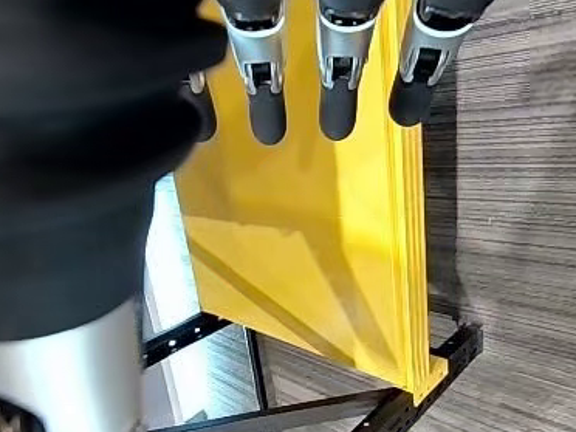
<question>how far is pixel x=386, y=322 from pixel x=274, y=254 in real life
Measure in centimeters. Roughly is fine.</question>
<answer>18cm.</answer>
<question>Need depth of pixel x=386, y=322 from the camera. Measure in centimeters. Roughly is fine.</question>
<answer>56cm.</answer>
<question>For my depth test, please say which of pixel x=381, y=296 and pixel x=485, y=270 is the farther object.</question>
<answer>Pixel x=485, y=270.</answer>
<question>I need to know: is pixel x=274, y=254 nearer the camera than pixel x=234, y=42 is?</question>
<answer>Nope.</answer>
